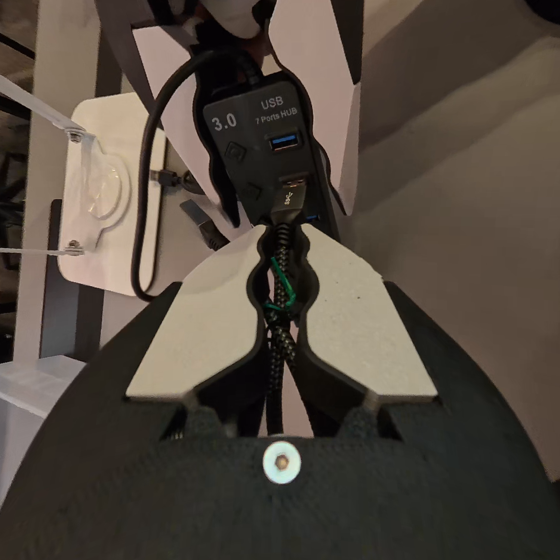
**Question:** camera to point (24,10) distance pls
Answer in mm.
**Answer:** 1662 millimeters

**Question:** what depth is point (410,235) at
Answer in mm.
**Answer:** 220 millimeters

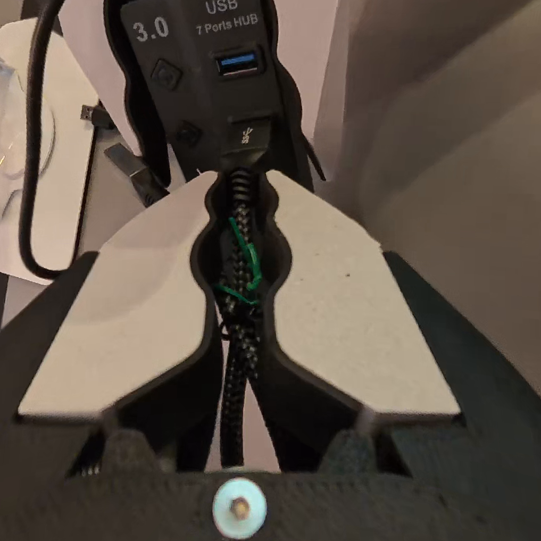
**Question:** camera to point (454,96) distance pls
Answer in mm.
**Answer:** 210 millimeters

**Question:** what depth is point (40,200) at
Answer in mm.
**Answer:** 333 millimeters

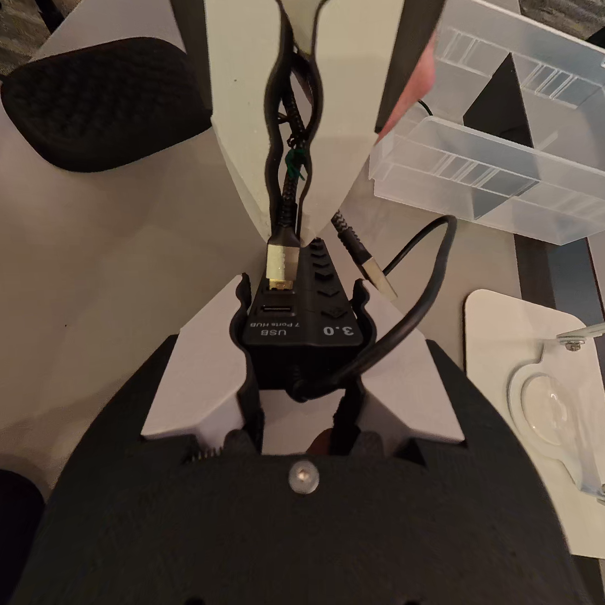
**Question:** camera to point (285,51) distance pls
Answer in mm.
**Answer:** 89 millimeters

**Question:** what depth is point (16,131) at
Answer in mm.
**Answer:** 234 millimeters

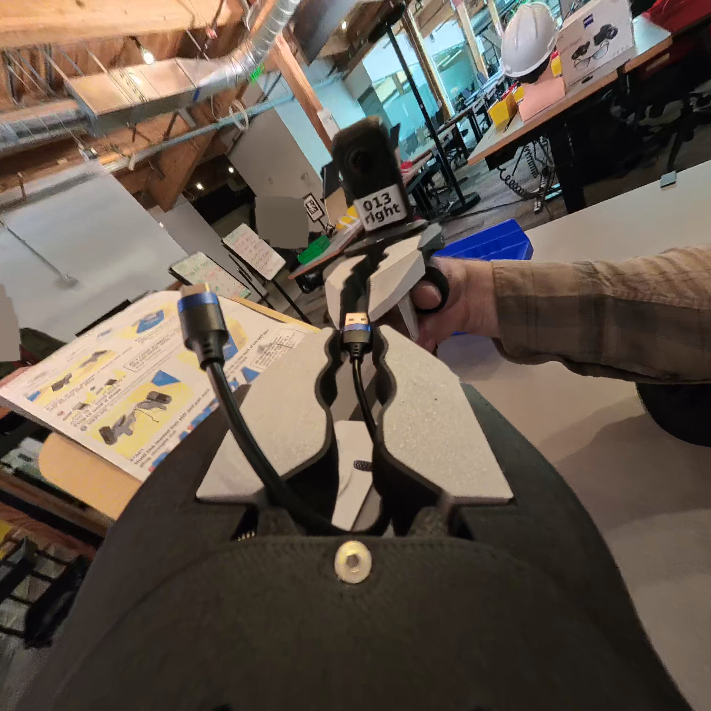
**Question:** camera to point (697,664) distance pls
Answer in mm.
**Answer:** 185 millimeters

**Question:** what depth is point (571,291) at
Answer in mm.
**Answer:** 245 millimeters

